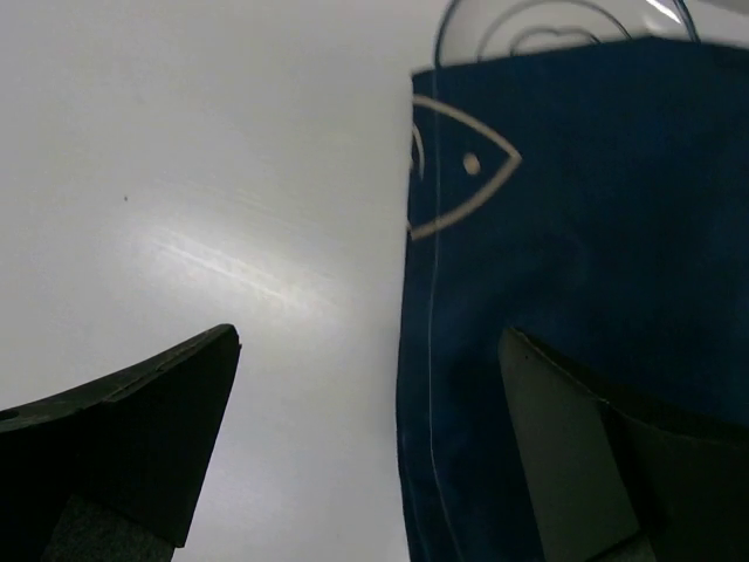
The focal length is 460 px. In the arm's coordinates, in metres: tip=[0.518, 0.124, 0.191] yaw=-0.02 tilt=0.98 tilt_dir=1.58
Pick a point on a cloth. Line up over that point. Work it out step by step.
Cloth: at (578, 192)
Where the gripper would land: (389, 331)
Error right in the image ≈ 0.123 m
Error up in the image ≈ 0.089 m
Image right, in the arm's axes = (cos(yaw), sin(yaw)) = (cos(-0.02), sin(-0.02)) = (1.000, -0.020)
Image up, in the arm's axes = (-sin(yaw), cos(yaw)) = (0.020, 1.000)
Move = error right × image right + error up × image up = 0.123 × (1.000, -0.020) + 0.089 × (0.020, 1.000) = (0.125, 0.087) m
New position = tip + move = (0.518, 0.124) + (0.125, 0.087) = (0.643, 0.211) m
Distance to move = √(0.125² + 0.087²) = 0.152 m
Lined up before moving (within 0.02 m)? 0.152 ≥ 0.02, so no
